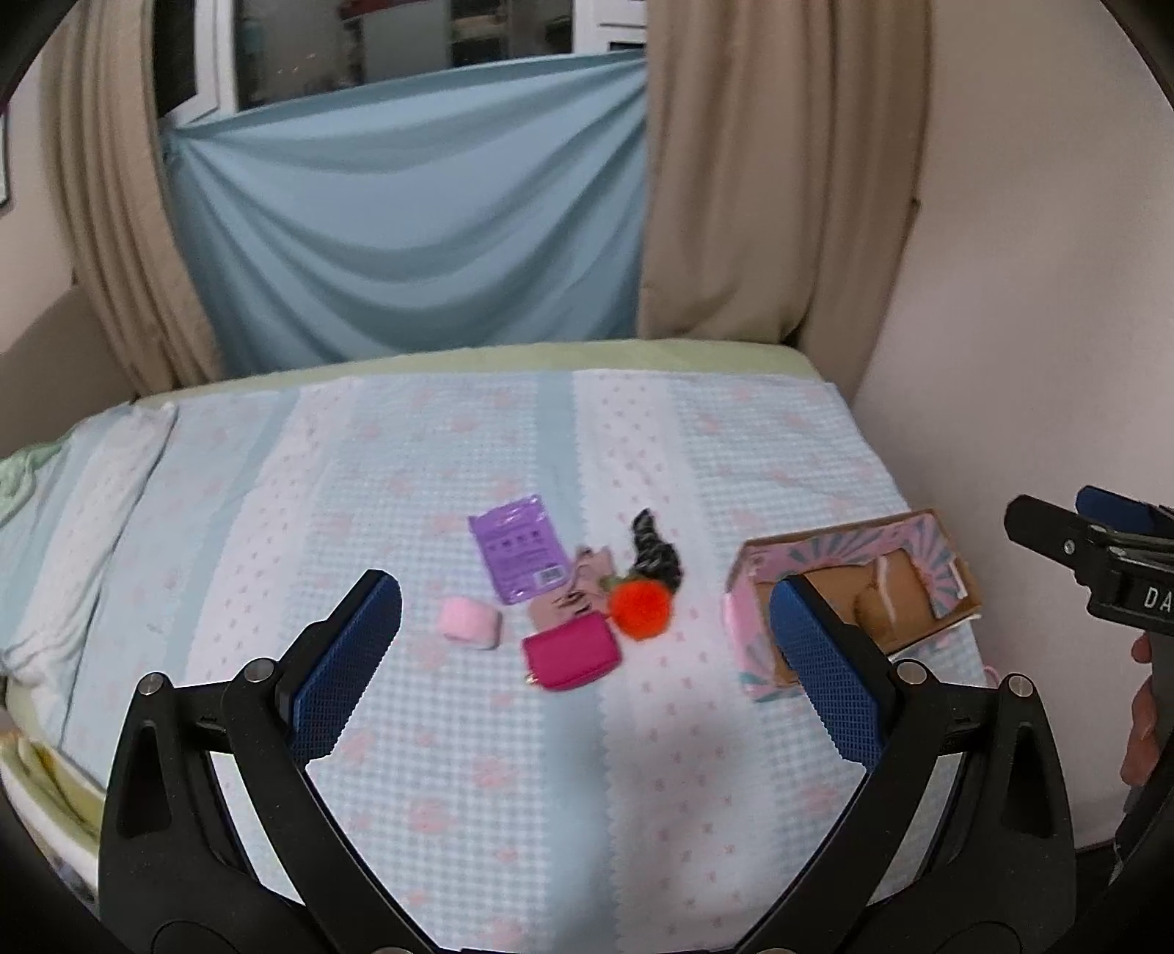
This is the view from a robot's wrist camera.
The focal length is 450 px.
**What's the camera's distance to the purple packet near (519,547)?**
Approx. 23.5 inches

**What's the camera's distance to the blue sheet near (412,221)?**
Approx. 31.6 inches

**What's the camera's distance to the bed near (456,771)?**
Approx. 14.8 inches

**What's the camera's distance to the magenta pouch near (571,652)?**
Approx. 17.8 inches

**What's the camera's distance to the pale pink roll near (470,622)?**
Approx. 19.8 inches

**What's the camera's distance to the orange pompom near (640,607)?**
Approx. 19.3 inches

